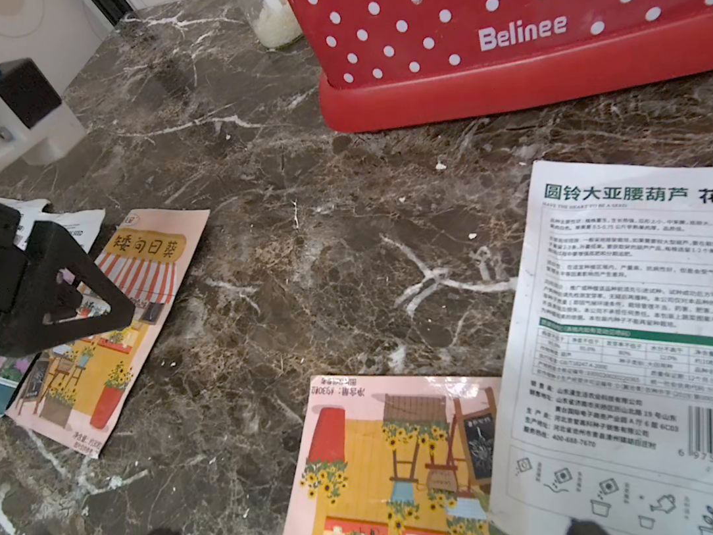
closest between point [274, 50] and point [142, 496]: point [142, 496]
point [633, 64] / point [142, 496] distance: 0.341m
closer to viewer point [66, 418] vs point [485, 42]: point [485, 42]
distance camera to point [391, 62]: 0.266m
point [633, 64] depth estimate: 0.228m
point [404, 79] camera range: 0.272m
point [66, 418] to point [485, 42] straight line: 0.341m
